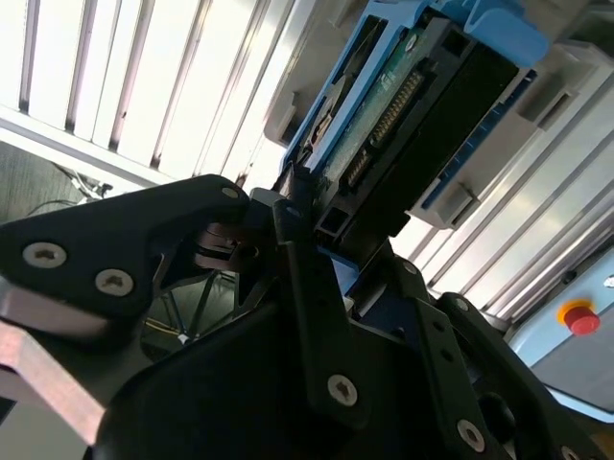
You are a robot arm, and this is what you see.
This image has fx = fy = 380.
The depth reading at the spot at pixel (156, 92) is 32.7 cm.
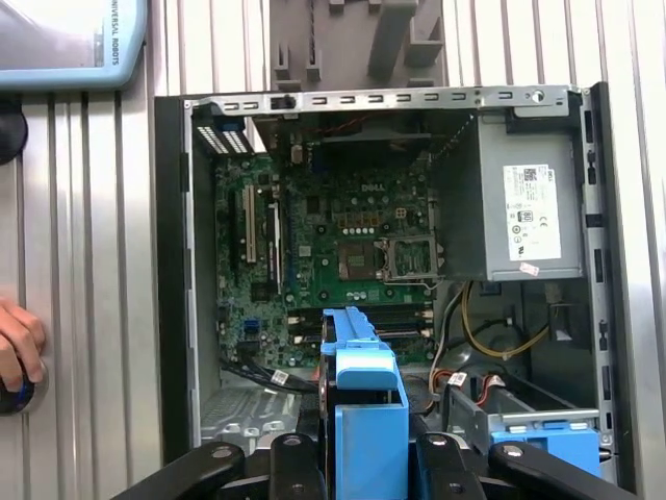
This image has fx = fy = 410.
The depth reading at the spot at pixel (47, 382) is 47.8 cm.
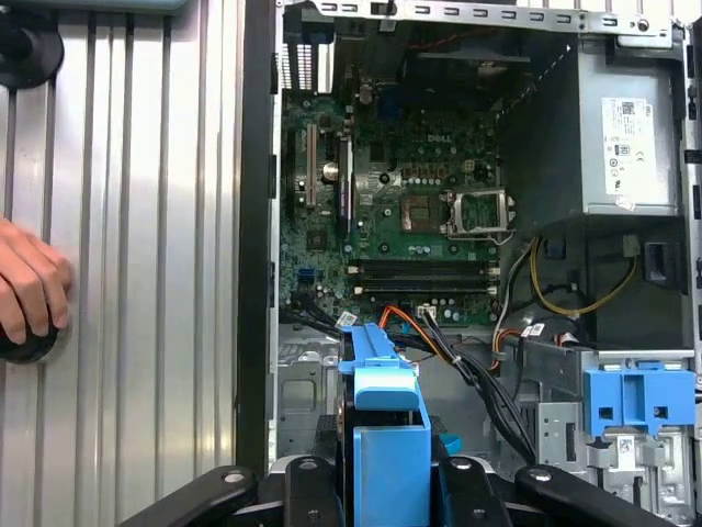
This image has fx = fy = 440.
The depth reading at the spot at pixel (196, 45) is 48.1 cm.
